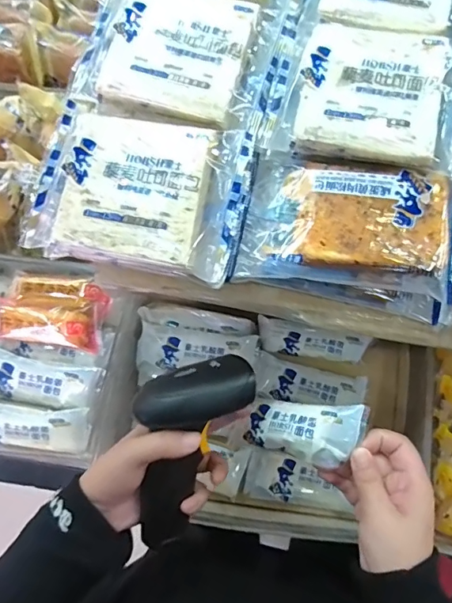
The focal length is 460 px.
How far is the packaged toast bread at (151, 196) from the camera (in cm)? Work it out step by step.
Opposite edges: (37, 179), (243, 214)
True size ≈ 15.0 cm
Size in pixels = √((243 - 37)² + (214 - 179)²) = 209 px
Depth = focal length · true size / size in pixels = 460 · 15.0 / 209 = 33.0 cm
